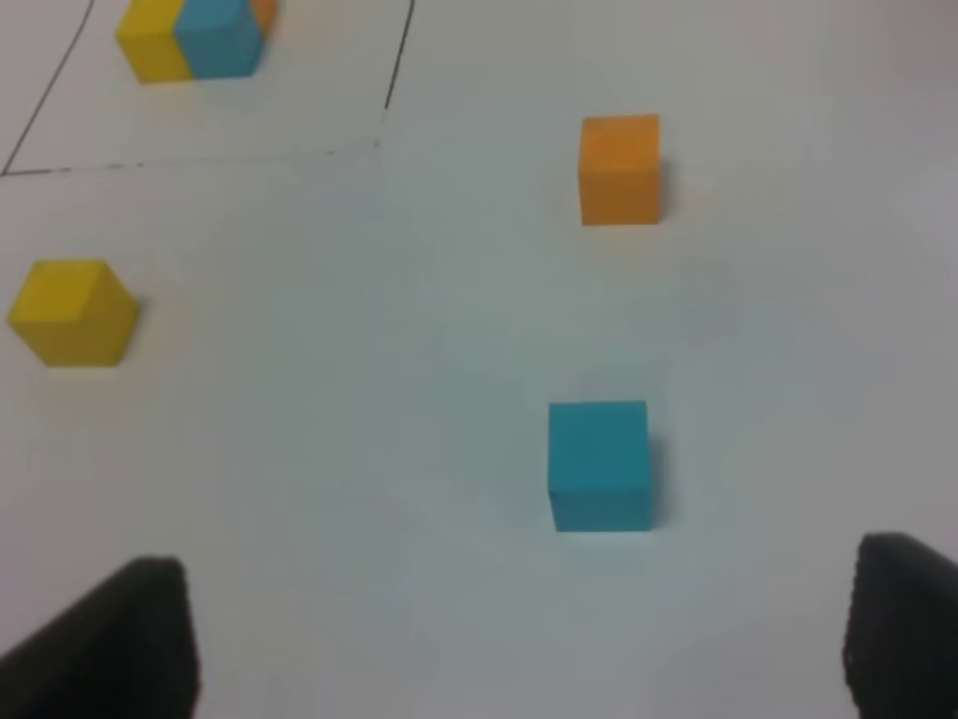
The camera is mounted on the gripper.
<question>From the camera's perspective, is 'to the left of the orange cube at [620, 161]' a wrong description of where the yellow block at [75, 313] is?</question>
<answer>no</answer>
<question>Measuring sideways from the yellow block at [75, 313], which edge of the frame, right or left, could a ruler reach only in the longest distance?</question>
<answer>right</answer>
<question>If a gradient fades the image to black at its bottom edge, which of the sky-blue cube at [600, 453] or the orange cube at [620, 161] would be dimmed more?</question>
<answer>the sky-blue cube</answer>
